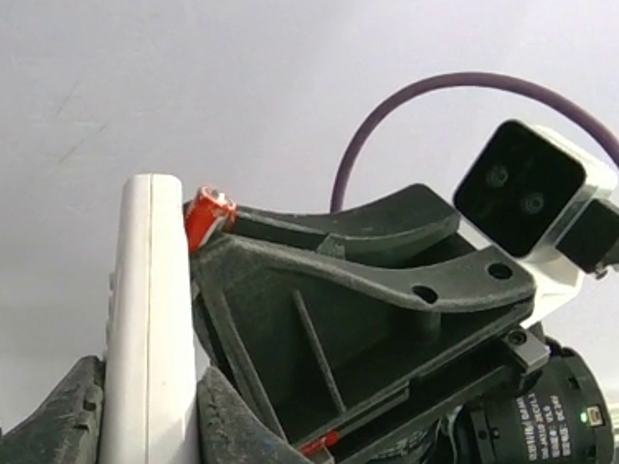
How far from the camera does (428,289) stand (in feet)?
0.753

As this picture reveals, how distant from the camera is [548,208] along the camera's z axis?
28.2 centimetres

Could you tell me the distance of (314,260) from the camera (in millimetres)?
200

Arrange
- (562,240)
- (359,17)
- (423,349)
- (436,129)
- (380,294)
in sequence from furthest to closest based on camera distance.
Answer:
1. (436,129)
2. (359,17)
3. (562,240)
4. (423,349)
5. (380,294)

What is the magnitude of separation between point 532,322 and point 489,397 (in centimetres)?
4.5

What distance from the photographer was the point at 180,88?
71.5 centimetres

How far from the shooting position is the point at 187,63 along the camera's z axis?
0.709m

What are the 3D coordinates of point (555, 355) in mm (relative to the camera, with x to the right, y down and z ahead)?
(101, 53, 324)

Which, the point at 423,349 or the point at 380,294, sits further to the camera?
the point at 423,349

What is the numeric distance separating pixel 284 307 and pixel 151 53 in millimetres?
556

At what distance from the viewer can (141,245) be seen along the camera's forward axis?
157 millimetres

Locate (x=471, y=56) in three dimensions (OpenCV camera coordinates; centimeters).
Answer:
(14.8, -16.6, 74.2)

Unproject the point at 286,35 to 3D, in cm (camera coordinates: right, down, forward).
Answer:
(-2.6, -18.8, 71.2)

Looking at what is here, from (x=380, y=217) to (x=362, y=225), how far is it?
0.45 inches

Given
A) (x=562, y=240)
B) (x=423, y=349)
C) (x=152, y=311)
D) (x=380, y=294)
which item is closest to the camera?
(x=152, y=311)

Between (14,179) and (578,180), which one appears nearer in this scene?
(578,180)

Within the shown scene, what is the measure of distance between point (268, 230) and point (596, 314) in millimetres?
748

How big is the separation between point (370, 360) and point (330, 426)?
0.083 feet

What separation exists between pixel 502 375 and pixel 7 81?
0.601 meters

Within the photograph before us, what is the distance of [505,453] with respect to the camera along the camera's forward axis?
0.305 m

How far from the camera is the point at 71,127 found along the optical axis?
0.713 m

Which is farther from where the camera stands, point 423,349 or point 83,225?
point 83,225

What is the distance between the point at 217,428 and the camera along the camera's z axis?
10.3 cm
